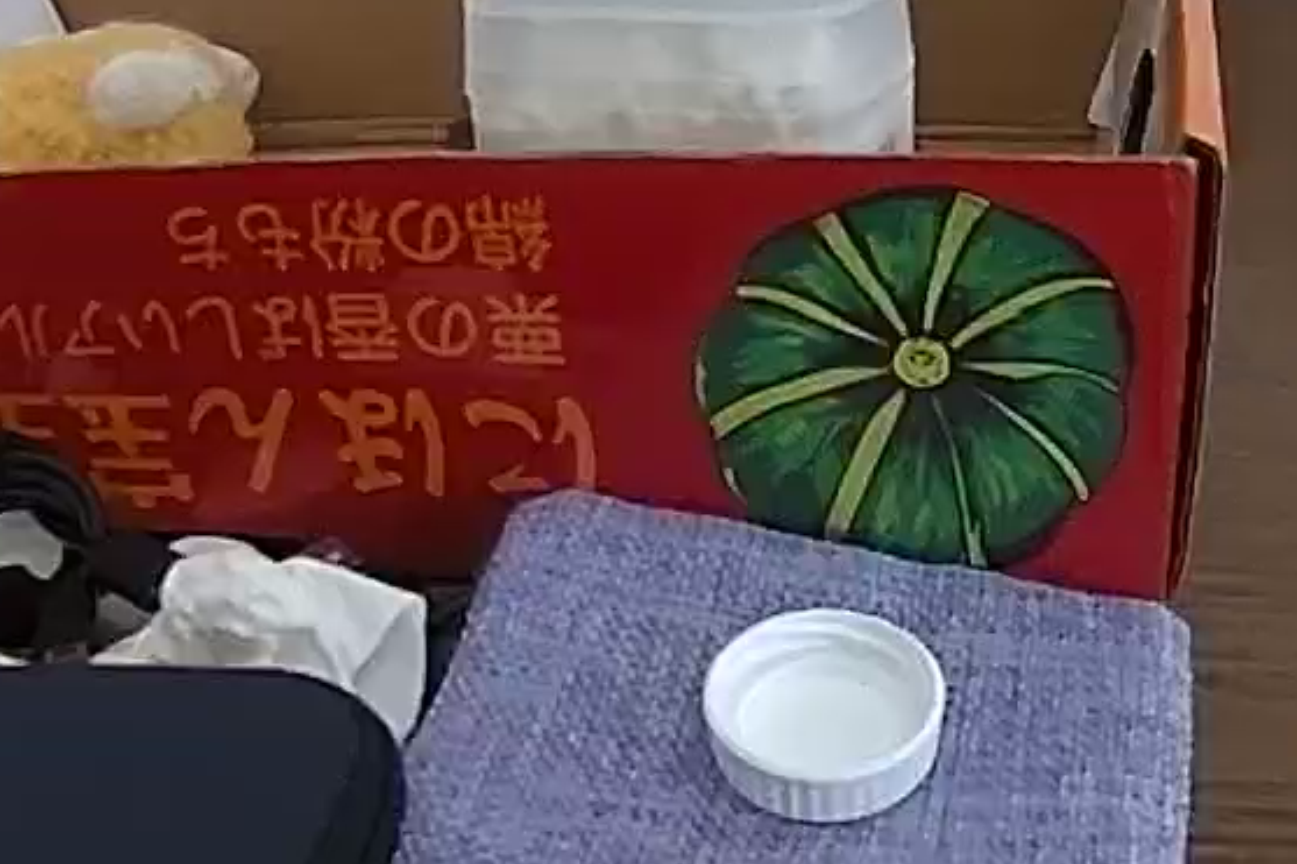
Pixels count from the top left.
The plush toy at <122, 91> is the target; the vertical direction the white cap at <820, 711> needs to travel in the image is up.
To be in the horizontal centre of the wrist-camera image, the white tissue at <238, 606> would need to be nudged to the right.
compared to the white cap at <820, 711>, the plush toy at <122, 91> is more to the left in this shot.
